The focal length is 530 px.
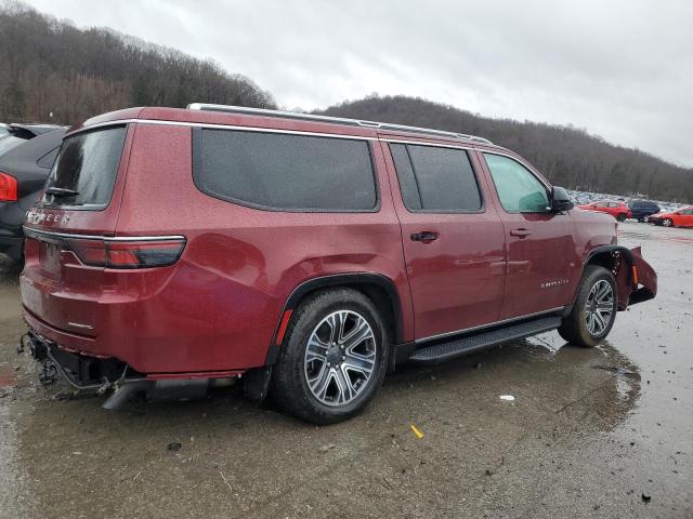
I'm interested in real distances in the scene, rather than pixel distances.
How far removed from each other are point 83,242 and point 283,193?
1029mm

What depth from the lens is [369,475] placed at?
2.66m

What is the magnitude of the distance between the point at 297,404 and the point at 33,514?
1.31 meters

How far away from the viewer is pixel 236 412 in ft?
10.6

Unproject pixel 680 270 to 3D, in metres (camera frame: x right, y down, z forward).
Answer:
(7.16, 0.24, 11.34)

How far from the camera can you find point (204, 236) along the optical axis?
2.57m

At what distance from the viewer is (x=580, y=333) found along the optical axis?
4.97m

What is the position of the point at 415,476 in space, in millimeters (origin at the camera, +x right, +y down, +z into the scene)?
(349, 1103, 2688)

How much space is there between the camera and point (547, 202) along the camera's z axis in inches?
180

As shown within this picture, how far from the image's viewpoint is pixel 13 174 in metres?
5.21

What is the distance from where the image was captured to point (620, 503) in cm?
257

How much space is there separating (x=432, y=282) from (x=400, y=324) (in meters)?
0.37

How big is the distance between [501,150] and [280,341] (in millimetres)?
2646

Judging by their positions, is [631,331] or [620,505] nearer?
[620,505]

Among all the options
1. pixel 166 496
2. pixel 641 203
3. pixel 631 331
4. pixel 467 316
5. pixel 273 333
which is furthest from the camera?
pixel 641 203

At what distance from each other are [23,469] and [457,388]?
107 inches

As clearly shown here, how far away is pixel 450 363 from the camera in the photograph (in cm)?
442

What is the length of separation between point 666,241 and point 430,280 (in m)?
21.0

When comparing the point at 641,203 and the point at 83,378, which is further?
the point at 641,203

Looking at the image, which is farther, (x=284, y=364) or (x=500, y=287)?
(x=500, y=287)

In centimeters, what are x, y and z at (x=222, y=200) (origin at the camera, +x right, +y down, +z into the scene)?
(-63, -30, 269)

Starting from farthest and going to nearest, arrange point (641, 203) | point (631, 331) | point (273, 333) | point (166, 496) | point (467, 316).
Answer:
point (641, 203)
point (631, 331)
point (467, 316)
point (273, 333)
point (166, 496)

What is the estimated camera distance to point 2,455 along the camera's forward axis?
263 cm
